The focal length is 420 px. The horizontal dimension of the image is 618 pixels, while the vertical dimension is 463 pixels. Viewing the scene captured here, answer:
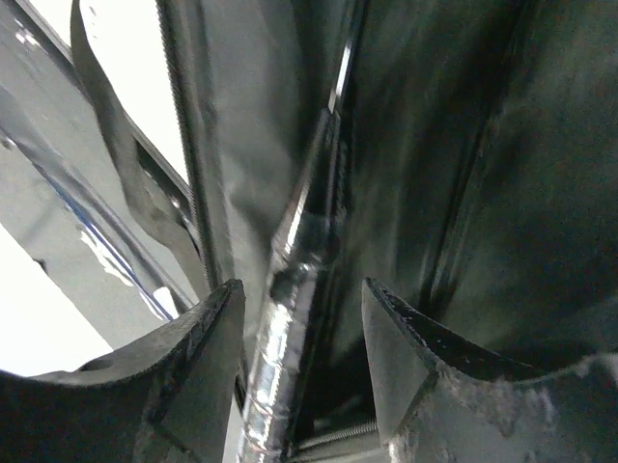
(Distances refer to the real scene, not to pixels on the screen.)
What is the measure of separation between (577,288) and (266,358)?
147mm

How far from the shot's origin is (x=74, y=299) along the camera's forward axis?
0.938 feet

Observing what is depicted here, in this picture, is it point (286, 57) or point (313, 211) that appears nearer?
point (313, 211)

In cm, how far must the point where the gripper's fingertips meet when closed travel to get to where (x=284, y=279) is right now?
0.8

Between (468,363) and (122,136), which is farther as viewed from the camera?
(122,136)

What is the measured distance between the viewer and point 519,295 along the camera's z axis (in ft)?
0.669

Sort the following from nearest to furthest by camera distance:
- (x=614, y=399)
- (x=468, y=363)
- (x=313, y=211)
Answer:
(x=614, y=399) → (x=468, y=363) → (x=313, y=211)

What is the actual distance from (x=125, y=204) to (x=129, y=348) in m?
0.187

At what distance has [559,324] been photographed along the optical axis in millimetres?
200

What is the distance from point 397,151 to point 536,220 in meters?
0.071

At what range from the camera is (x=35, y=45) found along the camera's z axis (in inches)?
9.27

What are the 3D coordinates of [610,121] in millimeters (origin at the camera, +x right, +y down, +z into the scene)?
(124, -45, 171)

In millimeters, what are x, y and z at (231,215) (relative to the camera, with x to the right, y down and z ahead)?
(-40, -8, 215)

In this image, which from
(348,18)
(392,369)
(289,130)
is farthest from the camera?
(289,130)

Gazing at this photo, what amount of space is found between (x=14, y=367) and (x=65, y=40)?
257 mm

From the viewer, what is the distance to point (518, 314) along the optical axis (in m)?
0.206

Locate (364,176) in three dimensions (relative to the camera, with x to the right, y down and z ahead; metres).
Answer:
(0.026, -0.026, 0.197)

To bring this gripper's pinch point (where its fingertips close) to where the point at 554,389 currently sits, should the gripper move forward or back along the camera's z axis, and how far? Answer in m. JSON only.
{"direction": "back", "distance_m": 0.110}

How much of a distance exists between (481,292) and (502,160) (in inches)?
2.60

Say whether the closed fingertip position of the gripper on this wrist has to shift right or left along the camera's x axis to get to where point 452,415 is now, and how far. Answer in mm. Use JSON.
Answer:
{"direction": "right", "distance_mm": 22}

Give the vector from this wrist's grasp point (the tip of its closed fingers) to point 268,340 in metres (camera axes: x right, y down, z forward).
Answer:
(-0.013, 0.023, 0.015)

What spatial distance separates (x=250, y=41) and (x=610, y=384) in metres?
0.185

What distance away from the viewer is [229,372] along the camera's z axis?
4.69 inches

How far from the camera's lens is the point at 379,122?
188mm

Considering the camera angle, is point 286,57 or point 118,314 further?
point 118,314

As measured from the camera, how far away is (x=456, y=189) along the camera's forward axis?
7.83 inches

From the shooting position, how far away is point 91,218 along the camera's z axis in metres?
0.261
